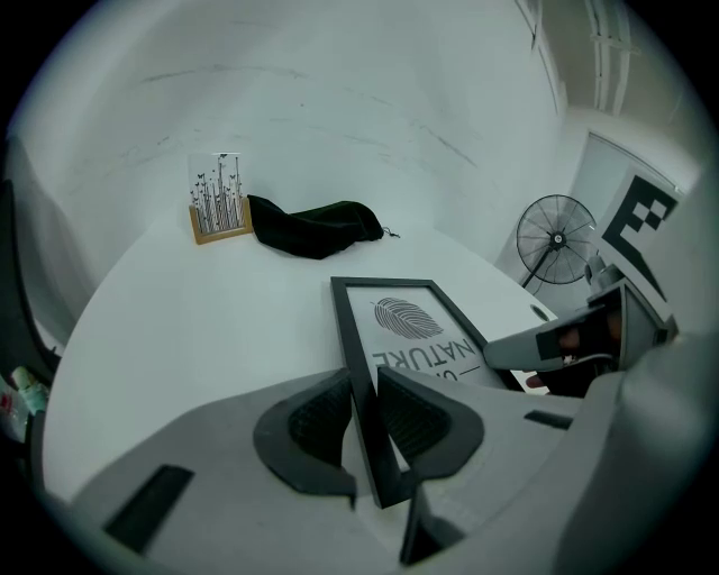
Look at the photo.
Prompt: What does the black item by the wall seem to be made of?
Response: Soft fabric

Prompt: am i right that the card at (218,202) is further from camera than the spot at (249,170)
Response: No.

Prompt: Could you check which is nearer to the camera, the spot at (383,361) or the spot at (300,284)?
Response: The spot at (383,361).

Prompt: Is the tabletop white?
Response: Yes, the tabletop is white.

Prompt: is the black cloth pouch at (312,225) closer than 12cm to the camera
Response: No.

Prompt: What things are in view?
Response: A white table, a framed print, a black cloth item, a small stand with a plant design, a fan and gripper parts are in view.

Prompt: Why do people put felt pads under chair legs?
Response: Felt pads help keep the chair from scratching the floor and make it quieter to move.

